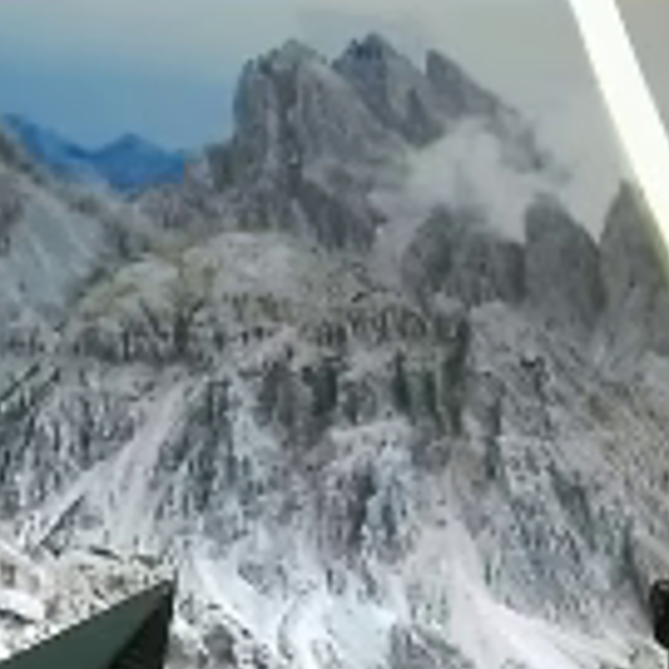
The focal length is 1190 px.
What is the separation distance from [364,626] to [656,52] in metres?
0.468

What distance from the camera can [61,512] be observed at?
51.7cm

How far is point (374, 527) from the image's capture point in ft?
1.787

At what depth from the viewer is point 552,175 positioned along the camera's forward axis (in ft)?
2.319

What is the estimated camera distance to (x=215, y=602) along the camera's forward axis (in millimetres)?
507

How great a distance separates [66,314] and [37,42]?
18.1 centimetres

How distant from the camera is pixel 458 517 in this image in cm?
55.7

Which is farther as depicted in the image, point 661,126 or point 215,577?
point 661,126

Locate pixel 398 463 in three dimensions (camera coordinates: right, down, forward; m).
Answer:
(0.031, 0.062, 0.570)

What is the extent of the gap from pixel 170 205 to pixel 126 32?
126 mm

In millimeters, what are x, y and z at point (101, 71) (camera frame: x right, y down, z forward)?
(-127, -143, 669)

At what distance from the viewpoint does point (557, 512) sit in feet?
1.871

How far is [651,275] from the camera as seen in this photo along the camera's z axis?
0.680 meters

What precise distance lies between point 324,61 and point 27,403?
0.291 meters

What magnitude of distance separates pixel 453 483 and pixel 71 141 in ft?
0.876

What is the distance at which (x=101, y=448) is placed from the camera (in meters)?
0.541

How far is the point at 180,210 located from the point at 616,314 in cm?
24.3

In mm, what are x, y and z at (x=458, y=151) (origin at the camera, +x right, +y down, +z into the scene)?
(72, -107, 701)

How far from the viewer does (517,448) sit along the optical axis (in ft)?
1.934

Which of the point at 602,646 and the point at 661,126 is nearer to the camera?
the point at 602,646
